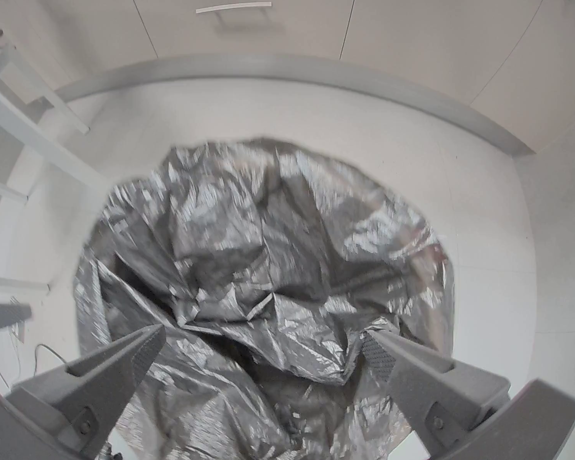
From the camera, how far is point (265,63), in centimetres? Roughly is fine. 44 cm or so.
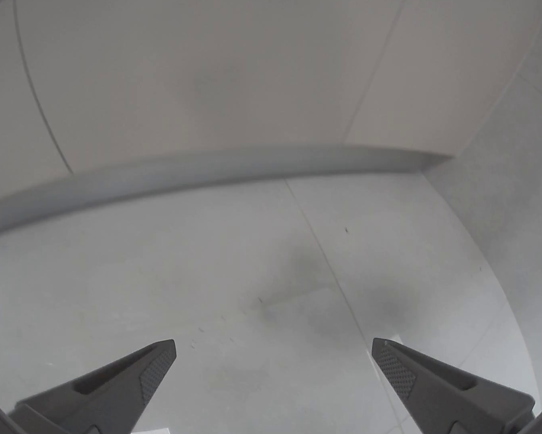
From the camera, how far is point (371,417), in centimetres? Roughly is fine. 17 cm or so.
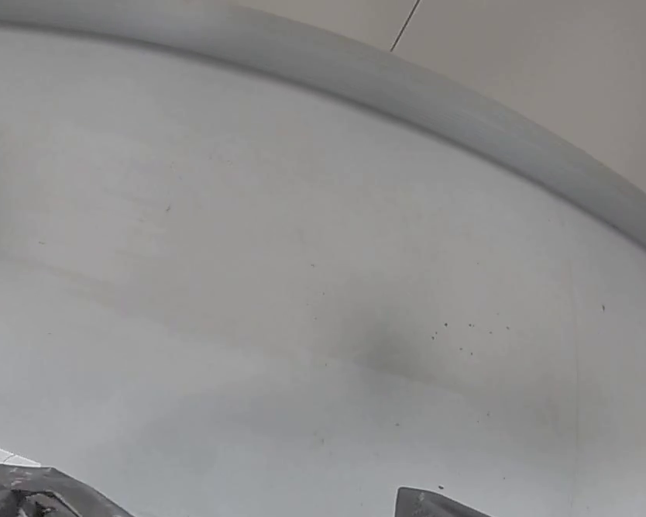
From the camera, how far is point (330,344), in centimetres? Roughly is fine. 34 cm or so.
